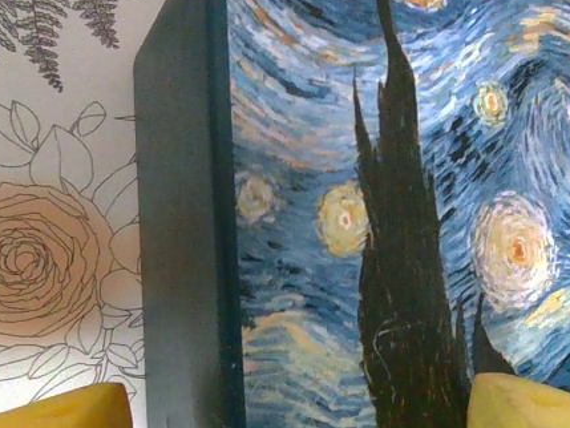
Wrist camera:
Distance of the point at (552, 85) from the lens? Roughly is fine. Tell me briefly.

It's roughly 108 mm from the lens.

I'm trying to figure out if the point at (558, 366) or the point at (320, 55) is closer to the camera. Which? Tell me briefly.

Should be the point at (320, 55).

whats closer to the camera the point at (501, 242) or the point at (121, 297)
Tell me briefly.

It's the point at (501, 242).

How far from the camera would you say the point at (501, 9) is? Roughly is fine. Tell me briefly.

The camera is 102 mm from the point at (501, 9).

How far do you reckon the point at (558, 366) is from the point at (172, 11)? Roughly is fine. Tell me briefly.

Around 103 mm.

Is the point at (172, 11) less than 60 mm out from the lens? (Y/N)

N.

